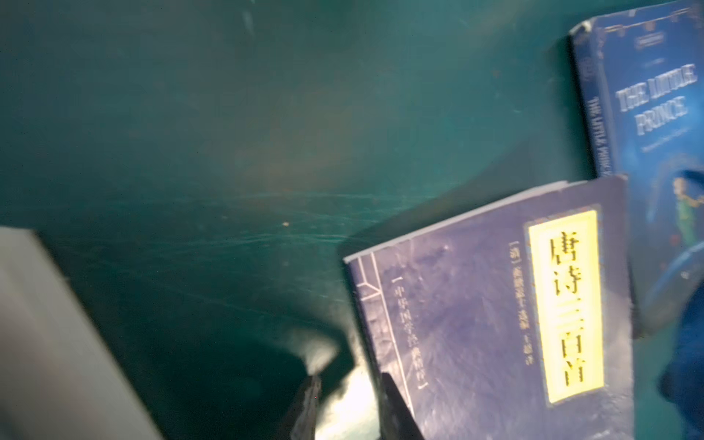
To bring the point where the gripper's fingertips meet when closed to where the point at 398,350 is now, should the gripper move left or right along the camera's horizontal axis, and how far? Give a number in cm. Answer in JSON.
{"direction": "right", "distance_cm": 2.0}

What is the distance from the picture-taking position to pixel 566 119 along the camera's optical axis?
15.1 centimetres

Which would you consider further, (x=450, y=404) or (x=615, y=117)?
(x=615, y=117)

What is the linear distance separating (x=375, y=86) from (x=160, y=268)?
0.336 feet

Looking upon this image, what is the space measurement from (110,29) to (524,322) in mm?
185

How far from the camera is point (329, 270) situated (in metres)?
0.098

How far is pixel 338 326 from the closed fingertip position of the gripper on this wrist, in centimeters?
1.5

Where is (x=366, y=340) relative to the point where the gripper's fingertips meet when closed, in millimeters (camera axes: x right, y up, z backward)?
(7, 7, -7)

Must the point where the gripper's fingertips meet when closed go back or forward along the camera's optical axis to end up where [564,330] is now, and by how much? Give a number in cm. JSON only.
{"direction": "forward", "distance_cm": 2.2}

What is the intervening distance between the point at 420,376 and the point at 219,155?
0.368ft

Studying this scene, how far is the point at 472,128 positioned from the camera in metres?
0.124

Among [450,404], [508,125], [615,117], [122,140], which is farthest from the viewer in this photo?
[615,117]

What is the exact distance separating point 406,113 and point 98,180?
112 millimetres

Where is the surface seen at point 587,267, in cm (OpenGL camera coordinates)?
(11.2, -1.7, -11.5)

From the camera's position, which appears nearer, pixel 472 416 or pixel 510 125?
pixel 472 416

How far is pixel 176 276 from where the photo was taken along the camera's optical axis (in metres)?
0.080

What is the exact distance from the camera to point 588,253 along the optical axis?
11.4 cm

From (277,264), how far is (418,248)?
5.6 cm

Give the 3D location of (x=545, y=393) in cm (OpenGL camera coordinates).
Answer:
(9.5, -7.5, -11.9)

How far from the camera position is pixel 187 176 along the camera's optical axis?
8.1 centimetres

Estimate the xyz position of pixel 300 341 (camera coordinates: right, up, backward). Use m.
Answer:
(-0.018, -0.041, -0.095)

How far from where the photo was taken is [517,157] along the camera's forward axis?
0.447ft

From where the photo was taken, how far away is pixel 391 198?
108 mm

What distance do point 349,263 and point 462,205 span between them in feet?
0.220

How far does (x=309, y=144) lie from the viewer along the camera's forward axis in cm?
9.5

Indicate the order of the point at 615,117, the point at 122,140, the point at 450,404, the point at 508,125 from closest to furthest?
the point at 122,140
the point at 450,404
the point at 508,125
the point at 615,117

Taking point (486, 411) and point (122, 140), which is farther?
point (486, 411)
